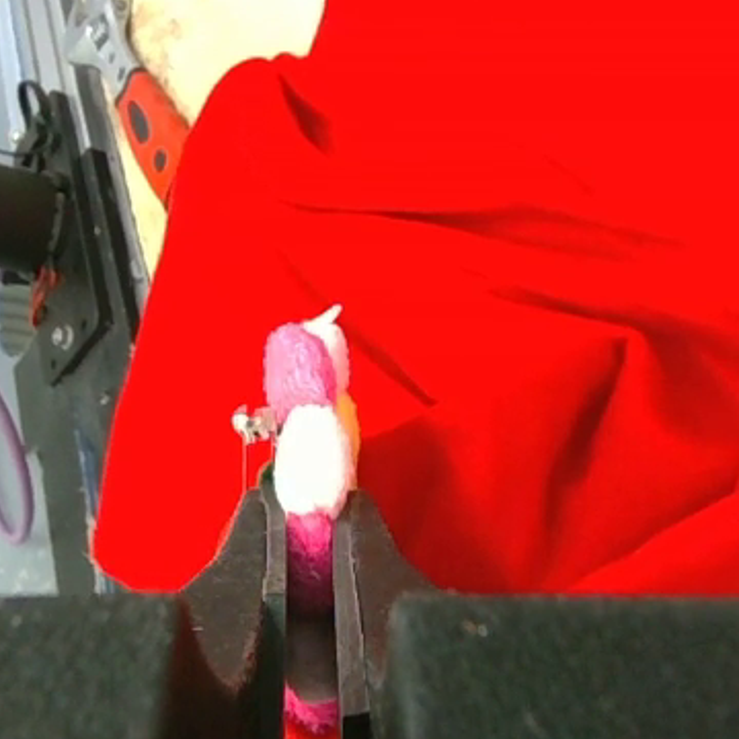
[INFO] depth at the white pompom at pixel column 315, row 458: 5.1 inches
[INFO] the white pompom at pixel column 315, row 458 real width: 0.5 inches
[INFO] depth at the cloth at pixel column 713, row 177: 9.5 inches
